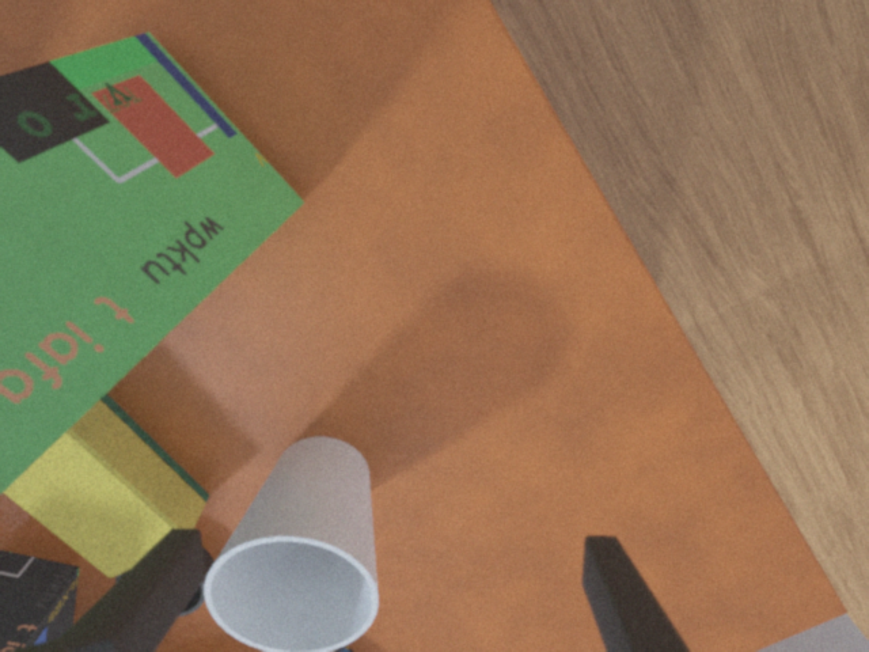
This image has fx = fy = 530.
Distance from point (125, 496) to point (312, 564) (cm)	11
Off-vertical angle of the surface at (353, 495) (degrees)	8
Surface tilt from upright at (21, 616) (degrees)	0
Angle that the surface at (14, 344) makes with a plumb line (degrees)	22
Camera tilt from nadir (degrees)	25
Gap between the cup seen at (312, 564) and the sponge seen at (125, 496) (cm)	4
